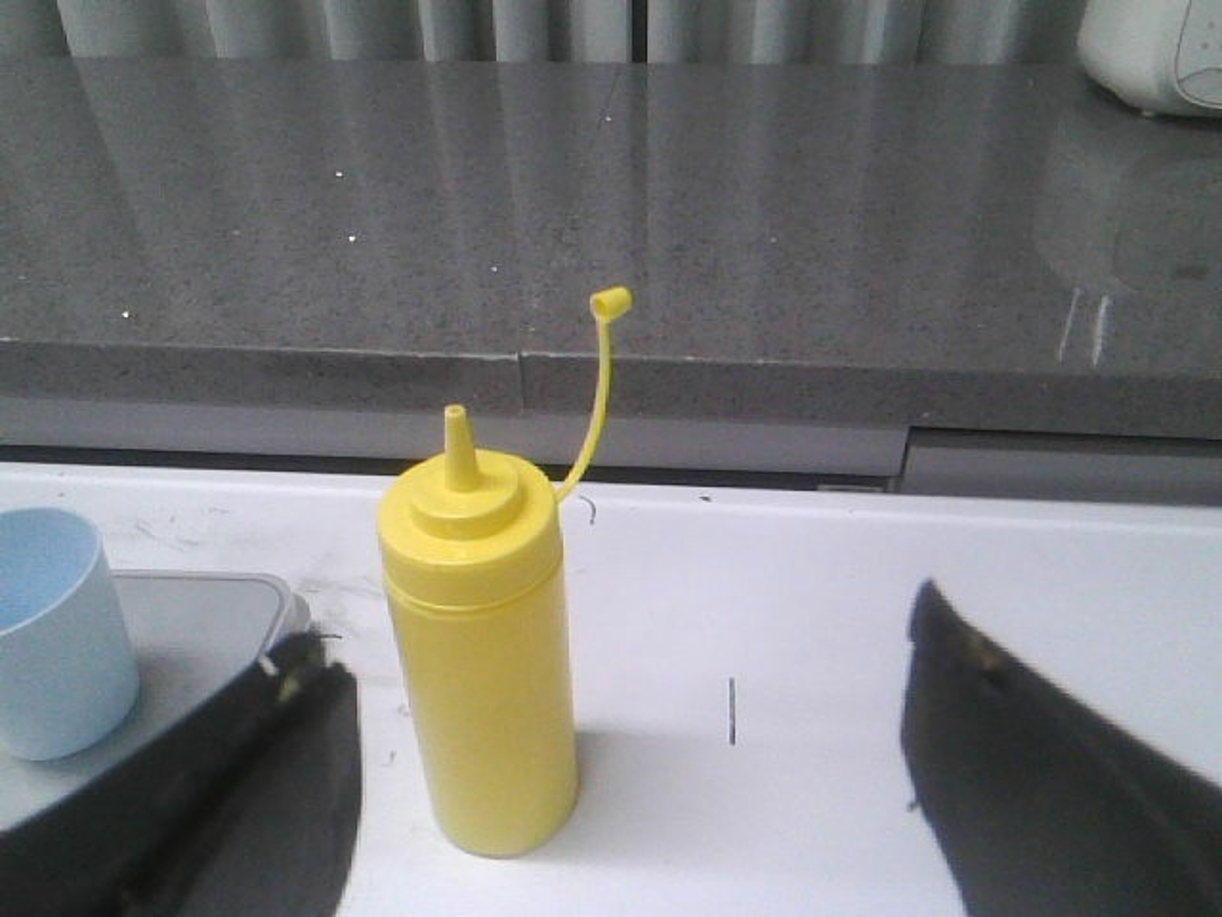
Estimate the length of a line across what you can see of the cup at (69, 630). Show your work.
Physical span ≈ 9.4 cm
Edge pixels: (69, 512), (69, 753)
Span in the image = 753 - 512 = 241 px
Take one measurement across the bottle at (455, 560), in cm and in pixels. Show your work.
Physical span ≈ 6.0 cm
Edge pixels: (381, 552), (562, 572)
Span in the image = √((562 - 381)² + (572 - 552)²) = 182 px
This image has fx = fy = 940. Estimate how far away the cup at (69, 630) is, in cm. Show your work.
Distance from the camera = focal length × physical span / span in the image = 940 × 9.4 / 241 = 36.7 cm
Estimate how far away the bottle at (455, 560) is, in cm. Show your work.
Distance from the camera = focal length × physical span / span in the image = 940 × 6.0 / 182 = 31.0 cm
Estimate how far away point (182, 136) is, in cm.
85.0
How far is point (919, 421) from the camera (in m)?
0.527
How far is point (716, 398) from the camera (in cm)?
53.1
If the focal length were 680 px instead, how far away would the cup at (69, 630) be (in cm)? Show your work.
Distance from the camera = focal length × physical span / span in the image = 680 × 9.4 / 241 = 26.5 cm
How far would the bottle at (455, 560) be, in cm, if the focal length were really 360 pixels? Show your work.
Distance from the camera = focal length × physical span / span in the image = 360 × 6.0 / 182 = 11.9 cm
